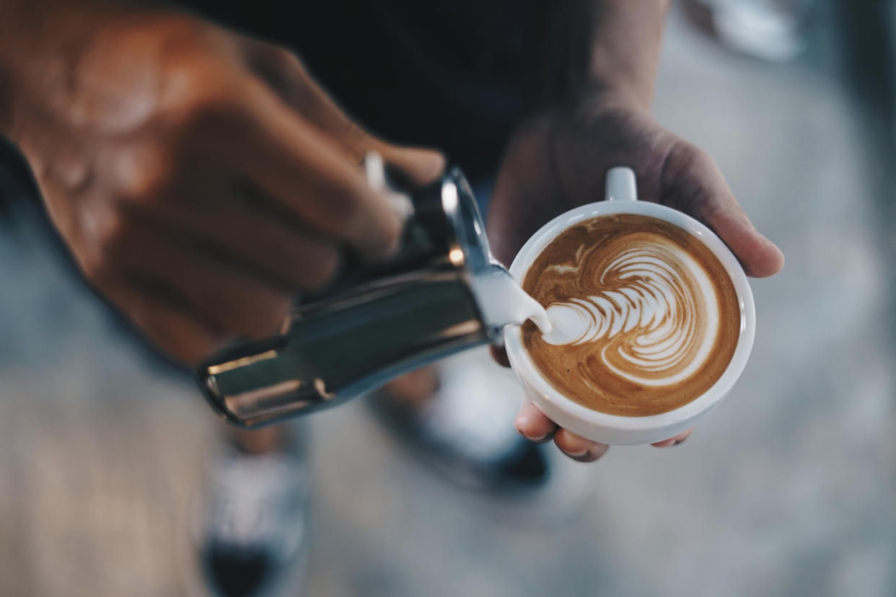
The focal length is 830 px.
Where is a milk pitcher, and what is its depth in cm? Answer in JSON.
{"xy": [377, 312], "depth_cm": 31.6}
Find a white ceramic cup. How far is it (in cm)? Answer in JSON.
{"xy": [604, 419], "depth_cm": 37.9}
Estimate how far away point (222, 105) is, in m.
0.283
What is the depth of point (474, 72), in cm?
50.5
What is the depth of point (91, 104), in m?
0.314
